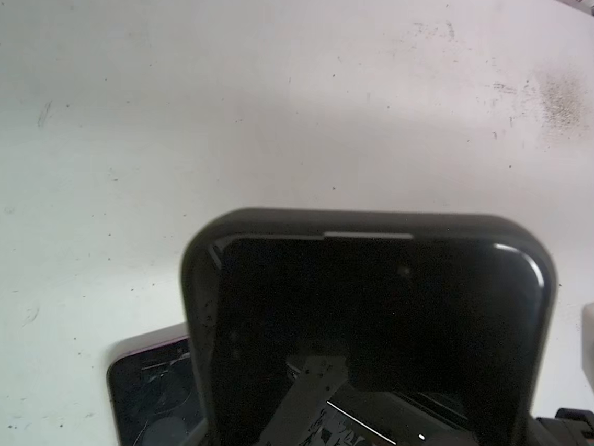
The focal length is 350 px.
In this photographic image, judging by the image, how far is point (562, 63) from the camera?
480 mm

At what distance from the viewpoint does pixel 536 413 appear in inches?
15.10

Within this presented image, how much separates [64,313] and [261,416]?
0.223m

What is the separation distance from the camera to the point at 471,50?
413 mm

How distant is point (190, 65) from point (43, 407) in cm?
23.8

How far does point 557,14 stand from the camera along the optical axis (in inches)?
19.21

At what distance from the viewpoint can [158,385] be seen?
0.260m

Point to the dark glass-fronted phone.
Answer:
(373, 336)

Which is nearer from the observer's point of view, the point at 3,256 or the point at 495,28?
the point at 3,256

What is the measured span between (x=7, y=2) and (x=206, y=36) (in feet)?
0.384

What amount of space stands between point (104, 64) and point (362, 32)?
228 mm

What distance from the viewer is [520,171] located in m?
0.419

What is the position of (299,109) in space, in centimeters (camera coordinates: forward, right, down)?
(32.7, 0.5, -9.6)

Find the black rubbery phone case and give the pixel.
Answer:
(198, 303)

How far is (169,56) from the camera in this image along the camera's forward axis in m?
0.298

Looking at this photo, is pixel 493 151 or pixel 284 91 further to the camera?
pixel 493 151

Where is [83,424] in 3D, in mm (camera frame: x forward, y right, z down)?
(254, -132, 121)

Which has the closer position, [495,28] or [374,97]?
[374,97]

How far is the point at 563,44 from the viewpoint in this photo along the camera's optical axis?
485 millimetres
